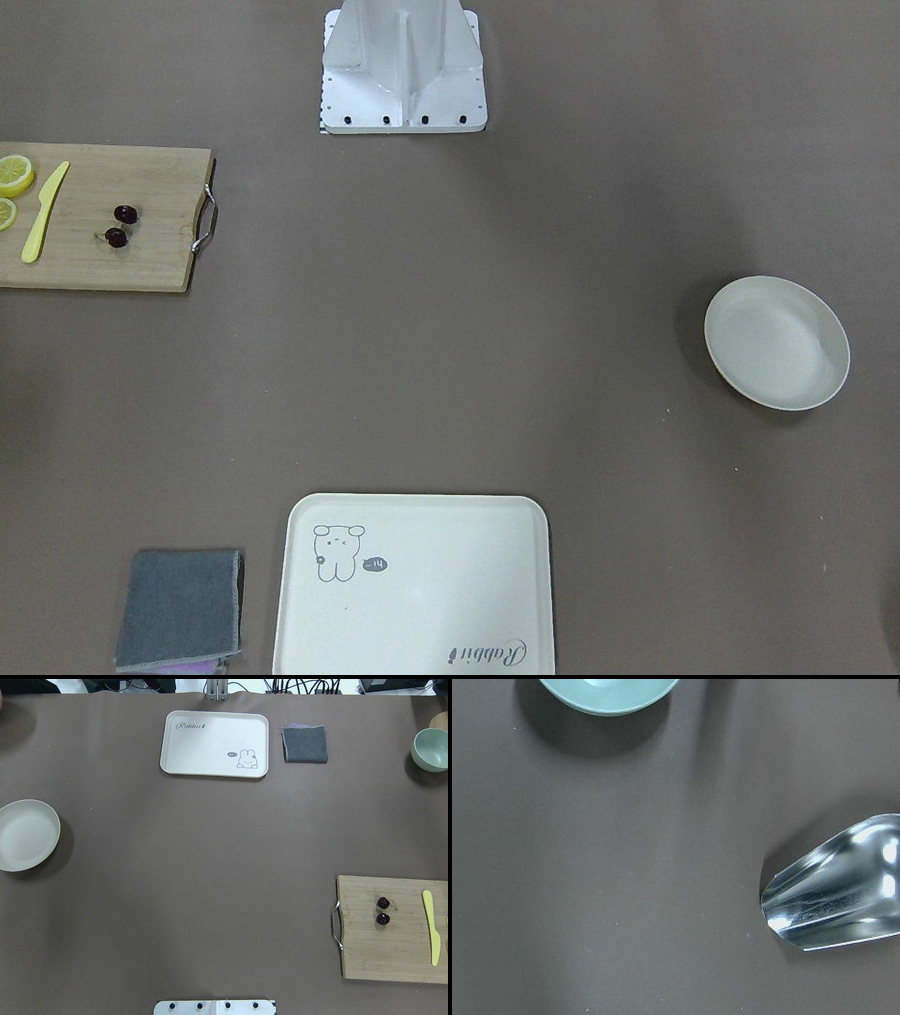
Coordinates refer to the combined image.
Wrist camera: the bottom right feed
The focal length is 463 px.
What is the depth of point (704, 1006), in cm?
40.0
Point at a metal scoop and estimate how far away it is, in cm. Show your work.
Pixel: (847, 895)
Opposite edges: (837, 834), (860, 942)
Size in pixels = √((860 - 837)² + (942 - 834)²) = 110 px
Real size ≈ 9.3 cm
Depth = focal length × real size / size in pixels = 463 × 9.3 / 110 = 39.1 cm
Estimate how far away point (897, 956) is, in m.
0.413
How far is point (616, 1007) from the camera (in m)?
0.395
